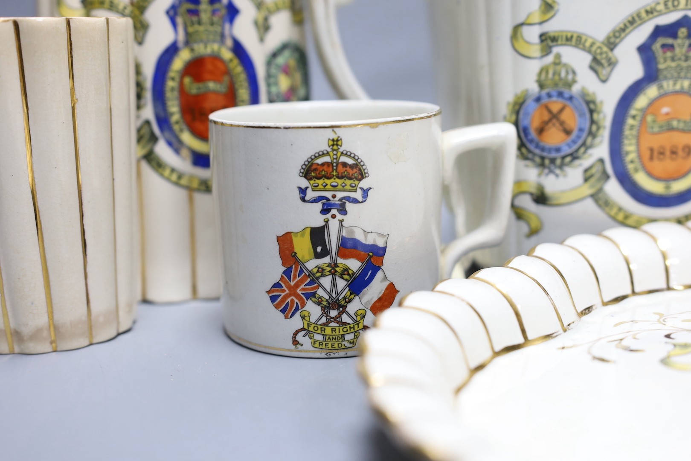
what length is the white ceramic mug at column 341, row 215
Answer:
4.3 inches
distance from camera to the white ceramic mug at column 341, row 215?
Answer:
14.2 inches
